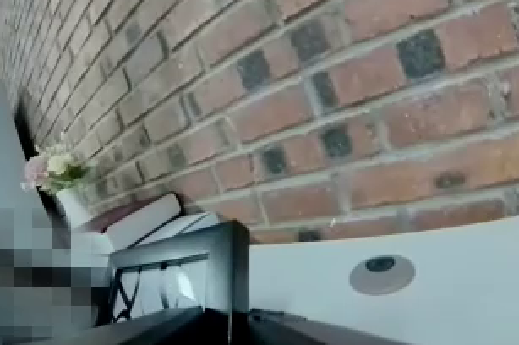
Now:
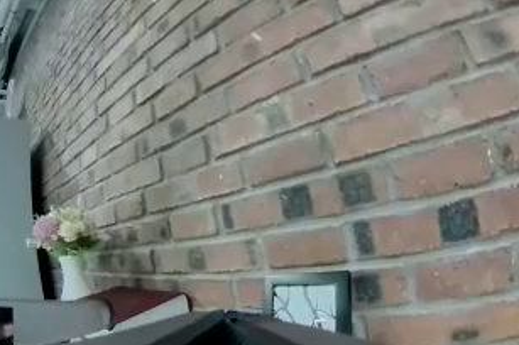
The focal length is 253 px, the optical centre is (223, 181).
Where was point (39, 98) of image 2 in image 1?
[7, 59]
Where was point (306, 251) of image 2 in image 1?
[272, 116]
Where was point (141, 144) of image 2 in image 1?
[104, 62]
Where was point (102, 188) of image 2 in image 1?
[82, 119]
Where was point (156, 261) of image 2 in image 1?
[143, 171]
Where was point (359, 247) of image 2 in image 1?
[322, 101]
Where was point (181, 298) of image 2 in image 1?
[170, 197]
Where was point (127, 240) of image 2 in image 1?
[115, 161]
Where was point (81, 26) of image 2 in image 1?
out of view
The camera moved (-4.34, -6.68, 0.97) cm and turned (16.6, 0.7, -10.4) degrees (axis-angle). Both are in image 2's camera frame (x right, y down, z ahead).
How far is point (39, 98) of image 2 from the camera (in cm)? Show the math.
Same point in image 1: (7, 59)
Lens distortion: too large to triangulate
Estimated depth ≈ 106.2 cm
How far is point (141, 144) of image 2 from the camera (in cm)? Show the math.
Same point in image 1: (104, 62)
Lens distortion: too large to triangulate
Estimated depth ≈ 52.2 cm
